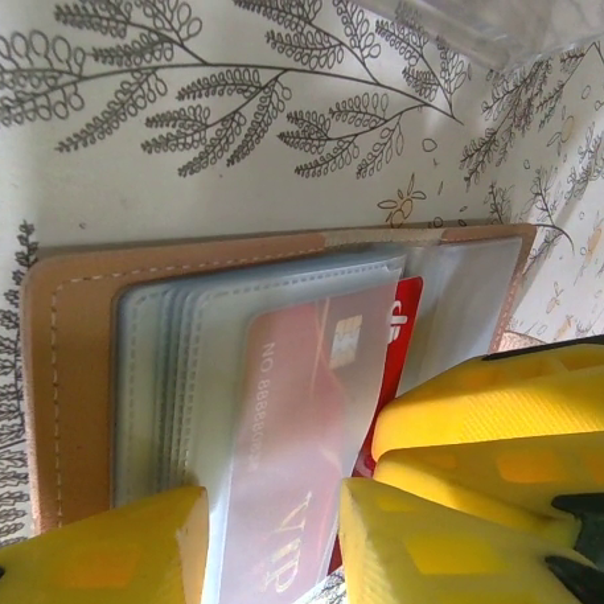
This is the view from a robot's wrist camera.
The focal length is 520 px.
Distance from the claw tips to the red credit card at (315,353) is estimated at 2.9 centimetres.
